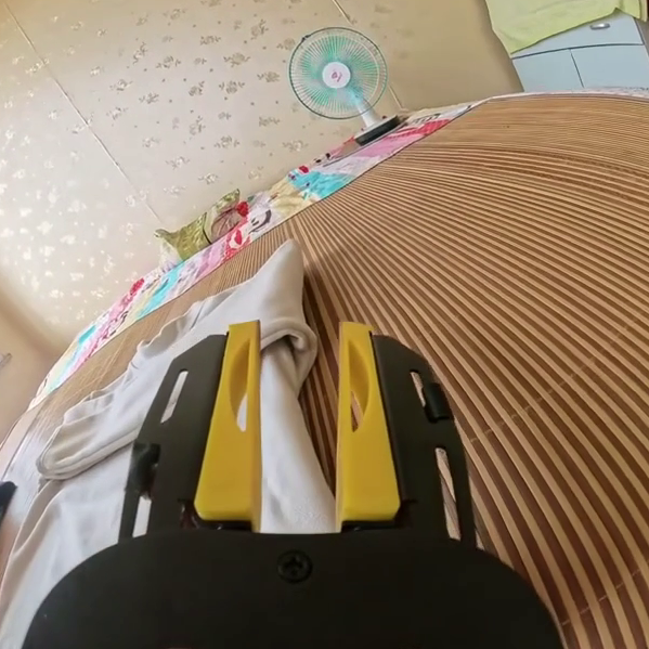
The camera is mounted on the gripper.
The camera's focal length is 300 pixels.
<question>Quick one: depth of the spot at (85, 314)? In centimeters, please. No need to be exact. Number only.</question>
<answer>160</answer>
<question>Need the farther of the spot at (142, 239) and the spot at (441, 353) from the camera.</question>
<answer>spot at (142, 239)</answer>
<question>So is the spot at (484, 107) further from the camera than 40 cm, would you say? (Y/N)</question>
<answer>Y</answer>
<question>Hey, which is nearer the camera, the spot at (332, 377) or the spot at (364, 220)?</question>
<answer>spot at (332, 377)</answer>
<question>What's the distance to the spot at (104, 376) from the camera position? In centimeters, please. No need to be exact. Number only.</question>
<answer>63</answer>
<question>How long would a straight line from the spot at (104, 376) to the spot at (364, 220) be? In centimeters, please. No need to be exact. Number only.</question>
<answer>70</answer>
